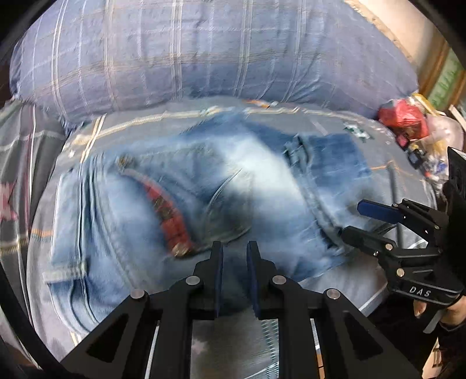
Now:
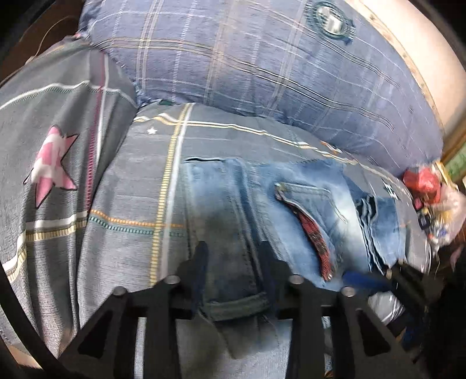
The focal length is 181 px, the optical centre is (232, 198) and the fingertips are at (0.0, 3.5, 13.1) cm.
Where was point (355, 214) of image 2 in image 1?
[272, 164]
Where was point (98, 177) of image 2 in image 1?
[35, 204]
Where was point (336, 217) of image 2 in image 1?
[226, 174]
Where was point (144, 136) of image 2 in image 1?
[66, 160]
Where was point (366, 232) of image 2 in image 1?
[304, 184]
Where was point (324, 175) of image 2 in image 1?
[211, 133]
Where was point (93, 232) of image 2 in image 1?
[33, 245]
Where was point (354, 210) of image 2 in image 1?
[267, 159]
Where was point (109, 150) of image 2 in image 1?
[40, 182]
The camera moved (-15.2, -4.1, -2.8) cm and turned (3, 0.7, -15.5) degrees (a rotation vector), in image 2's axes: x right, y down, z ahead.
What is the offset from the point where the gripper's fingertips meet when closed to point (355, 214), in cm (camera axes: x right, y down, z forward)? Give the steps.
In image 1: (272, 164)
Lens distortion: too large to triangulate
Depth by eye ≈ 24.2 cm
Right of the camera ≈ 20.0 cm
Down from the camera ≈ 2.6 cm
Offset = (right, down, depth) - fingertips = (20.0, 2.6, 24.2) - (0.0, 3.5, 13.1) = (20.0, -0.9, 11.1) cm
If I closed now, would that point be between the fingertips? no
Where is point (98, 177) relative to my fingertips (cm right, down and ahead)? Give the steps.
In image 1: (35, 204)
Lens distortion: too large to triangulate
Depth by eye ≈ 18.3 cm
Right of the camera ≈ -17.1 cm
Down from the camera ≈ -2.7 cm
Offset = (right, down, depth) - fingertips = (-17.1, -2.7, 18.3) - (0.0, 3.5, 13.1) = (-17.1, -6.2, 5.2) cm
If I closed now, would that point be between the fingertips? no
